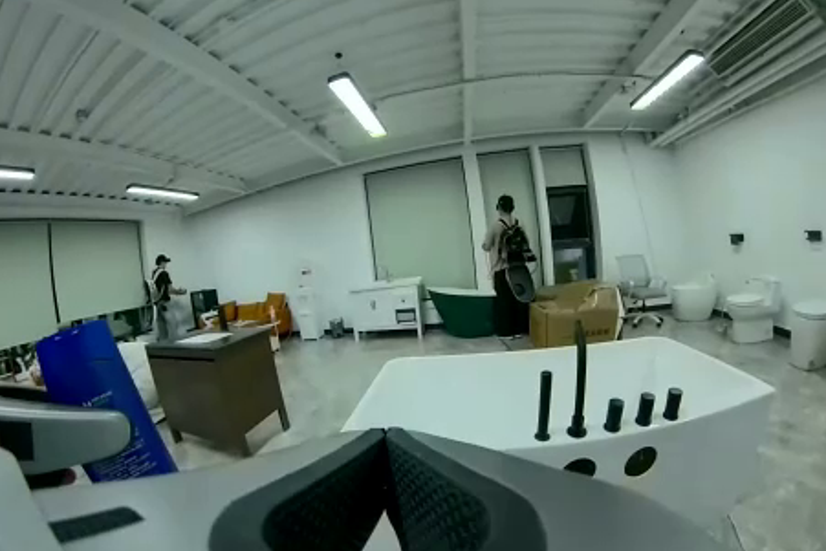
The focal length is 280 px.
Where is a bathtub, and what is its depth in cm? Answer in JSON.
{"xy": [467, 310], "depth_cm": 331.7}
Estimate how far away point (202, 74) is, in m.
1.493
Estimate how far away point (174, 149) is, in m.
2.680
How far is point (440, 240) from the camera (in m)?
4.096
